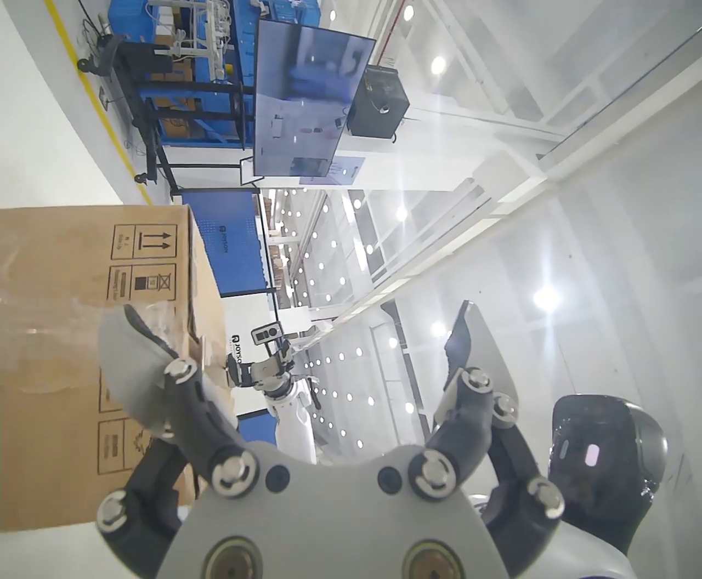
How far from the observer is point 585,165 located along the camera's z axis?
152.76 inches

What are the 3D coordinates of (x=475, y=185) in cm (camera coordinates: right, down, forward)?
(246.7, -192.5, 454.0)

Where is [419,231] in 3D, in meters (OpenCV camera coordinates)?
(1.692, -1.280, 5.304)

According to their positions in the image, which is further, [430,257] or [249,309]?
[430,257]

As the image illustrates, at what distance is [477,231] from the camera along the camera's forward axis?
4.889m

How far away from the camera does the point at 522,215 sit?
179.41 inches

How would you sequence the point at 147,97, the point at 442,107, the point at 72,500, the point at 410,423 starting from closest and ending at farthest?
the point at 72,500 → the point at 147,97 → the point at 442,107 → the point at 410,423

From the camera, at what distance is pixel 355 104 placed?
114.64 inches

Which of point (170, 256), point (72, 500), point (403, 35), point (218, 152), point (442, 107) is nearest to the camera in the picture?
point (72, 500)

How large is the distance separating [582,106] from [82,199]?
5751 mm

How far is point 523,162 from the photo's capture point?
385.1 cm

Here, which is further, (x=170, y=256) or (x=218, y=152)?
(x=218, y=152)

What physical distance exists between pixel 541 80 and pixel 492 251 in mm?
2704

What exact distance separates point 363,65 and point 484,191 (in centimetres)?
359.8

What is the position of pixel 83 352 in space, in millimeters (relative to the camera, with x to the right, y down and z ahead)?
(-177, 41, 174)

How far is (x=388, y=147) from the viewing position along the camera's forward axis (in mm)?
3446

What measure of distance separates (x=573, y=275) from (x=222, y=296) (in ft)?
17.144

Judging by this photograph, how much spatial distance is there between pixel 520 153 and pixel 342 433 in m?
7.485

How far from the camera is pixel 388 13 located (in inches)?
144.90

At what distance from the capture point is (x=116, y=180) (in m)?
1.852

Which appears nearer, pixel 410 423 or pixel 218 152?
pixel 218 152

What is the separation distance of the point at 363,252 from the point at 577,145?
408.1cm

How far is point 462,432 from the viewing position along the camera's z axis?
2.73 inches
